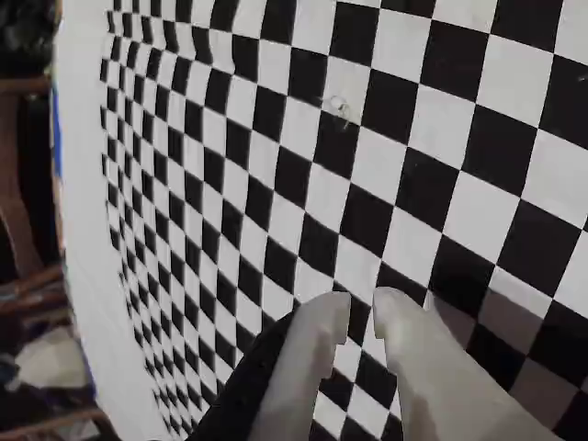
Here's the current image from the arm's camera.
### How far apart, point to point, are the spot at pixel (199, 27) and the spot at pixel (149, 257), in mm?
180 mm.

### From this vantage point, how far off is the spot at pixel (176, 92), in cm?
25.6 cm.

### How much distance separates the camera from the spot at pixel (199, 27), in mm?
225 mm.

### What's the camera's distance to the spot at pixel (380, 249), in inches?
6.6 in.

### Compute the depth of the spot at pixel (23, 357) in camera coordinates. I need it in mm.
1176 mm.

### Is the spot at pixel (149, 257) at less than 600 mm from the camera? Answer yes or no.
Yes.

